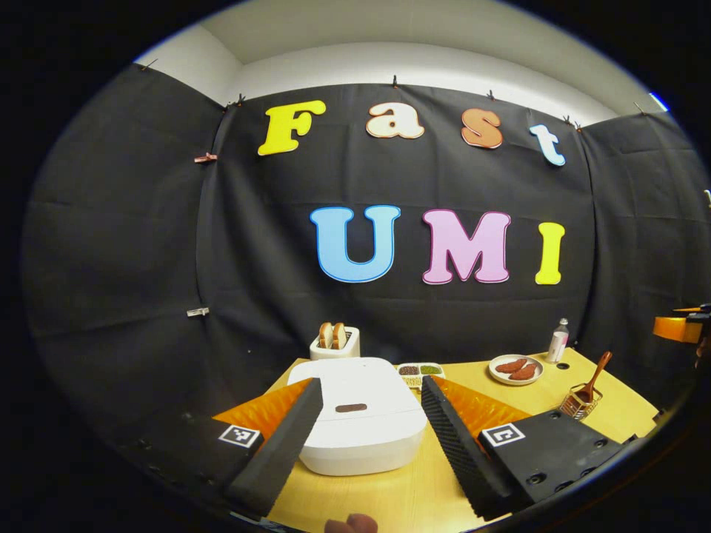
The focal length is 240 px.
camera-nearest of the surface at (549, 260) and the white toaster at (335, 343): white toaster at (335, 343)
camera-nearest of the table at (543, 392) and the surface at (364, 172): table at (543, 392)
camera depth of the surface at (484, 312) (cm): 80.3
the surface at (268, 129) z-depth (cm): 84.2
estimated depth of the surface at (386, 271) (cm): 84.6
